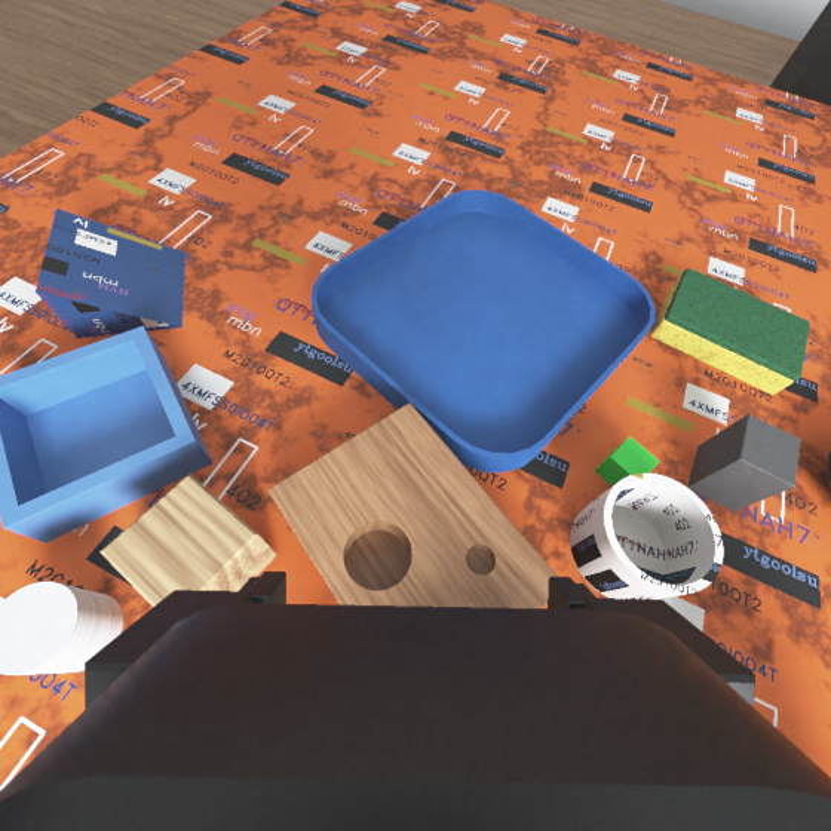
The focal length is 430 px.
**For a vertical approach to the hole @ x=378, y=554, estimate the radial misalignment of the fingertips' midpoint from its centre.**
Approximately 3.0 centimeters

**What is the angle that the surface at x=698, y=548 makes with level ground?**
Approximately 89 deg

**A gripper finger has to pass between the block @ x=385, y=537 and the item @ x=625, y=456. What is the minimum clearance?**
Approximately 8.3 centimeters

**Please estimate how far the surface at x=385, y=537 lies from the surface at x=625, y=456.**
Approximately 15.7 centimeters

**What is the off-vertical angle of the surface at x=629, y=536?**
Approximately 90 deg

